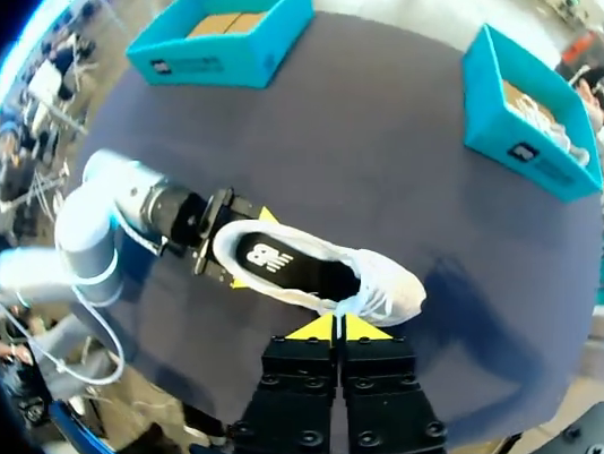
Operator: How much farther into the scene does the surface at (353, 130) lie than the white logo at (266, 257)? [centimeters]
Robot: ~5.8 cm
Operator: If you stretched a string from the white logo at (266, 257) straight to the surface at (378, 400), how long would it be? [centimeters]
Robot: ~27.7 cm
Operator: The surface at (357, 60) — depth? [centimeters]
Robot: ~40.7 cm
Operator: Camera distance of the surface at (482, 317)? [centimeters]
Robot: ~31.4 cm
Operator: Give the depth of the surface at (378, 400) relative to the camera. [centimeters]
Robot: ~5.8 cm
Operator: Let me check the distance from the surface at (226, 280) to the surface at (269, 263). [centimeters]
Robot: ~6.6 cm
Operator: Compare the depth of the surface at (337, 119) and the surface at (226, 280); which is closer to the camera?
Robot: The surface at (226, 280)
Operator: Roughly how far is the surface at (337, 119) from the surface at (357, 60) in the actual scene? [centimeters]
Robot: ~17.2 cm
